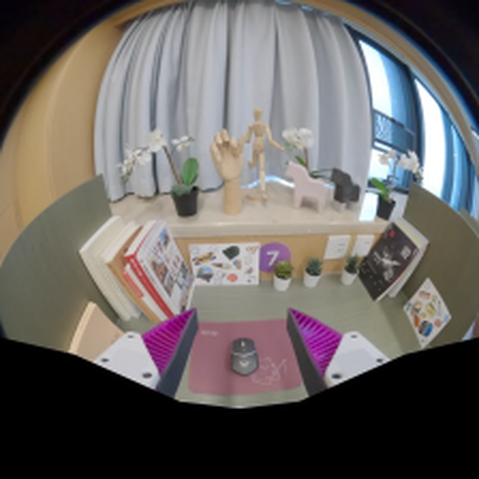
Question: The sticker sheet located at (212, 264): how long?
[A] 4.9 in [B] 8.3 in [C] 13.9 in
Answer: [B] 8.3 in

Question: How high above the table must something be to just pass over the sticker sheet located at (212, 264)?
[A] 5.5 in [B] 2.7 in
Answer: [A] 5.5 in

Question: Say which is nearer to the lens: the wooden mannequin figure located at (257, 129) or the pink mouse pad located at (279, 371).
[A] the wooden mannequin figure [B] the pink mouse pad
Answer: [B] the pink mouse pad

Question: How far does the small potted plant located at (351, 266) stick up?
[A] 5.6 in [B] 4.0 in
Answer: [B] 4.0 in

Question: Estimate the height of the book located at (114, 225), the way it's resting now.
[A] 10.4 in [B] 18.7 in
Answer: [A] 10.4 in

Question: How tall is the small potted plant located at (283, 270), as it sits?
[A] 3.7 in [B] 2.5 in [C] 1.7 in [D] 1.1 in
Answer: [A] 3.7 in

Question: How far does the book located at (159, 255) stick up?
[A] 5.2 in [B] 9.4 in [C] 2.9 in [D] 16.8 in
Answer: [B] 9.4 in

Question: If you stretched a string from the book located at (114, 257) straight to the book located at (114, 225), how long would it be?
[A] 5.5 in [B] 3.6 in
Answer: [A] 5.5 in

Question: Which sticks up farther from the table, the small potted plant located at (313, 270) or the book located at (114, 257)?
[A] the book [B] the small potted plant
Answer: [A] the book

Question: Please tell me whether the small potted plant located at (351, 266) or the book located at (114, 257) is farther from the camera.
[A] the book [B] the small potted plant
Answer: [B] the small potted plant

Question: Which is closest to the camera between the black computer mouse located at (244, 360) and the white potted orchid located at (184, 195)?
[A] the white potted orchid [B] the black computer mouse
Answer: [B] the black computer mouse

